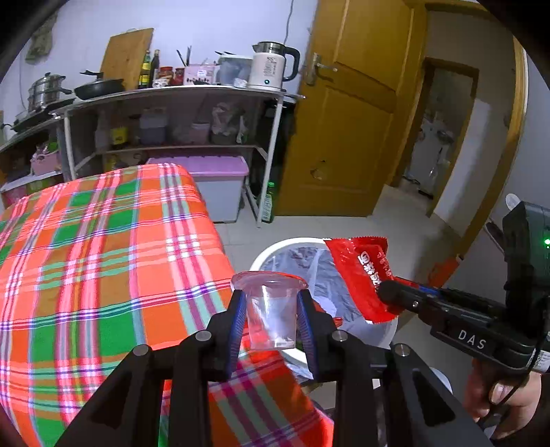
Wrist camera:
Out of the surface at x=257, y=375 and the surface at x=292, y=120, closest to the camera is the surface at x=257, y=375.
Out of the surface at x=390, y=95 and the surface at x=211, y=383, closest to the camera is the surface at x=211, y=383.
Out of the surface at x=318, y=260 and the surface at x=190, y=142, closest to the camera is the surface at x=318, y=260.
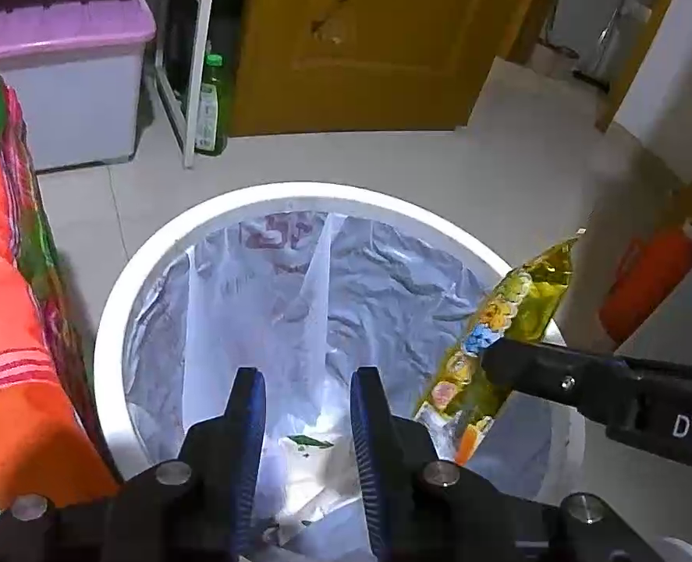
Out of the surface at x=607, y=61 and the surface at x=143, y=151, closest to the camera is the surface at x=143, y=151.
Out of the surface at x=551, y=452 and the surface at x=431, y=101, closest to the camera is the surface at x=551, y=452.
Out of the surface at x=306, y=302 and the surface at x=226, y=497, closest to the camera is the surface at x=226, y=497.
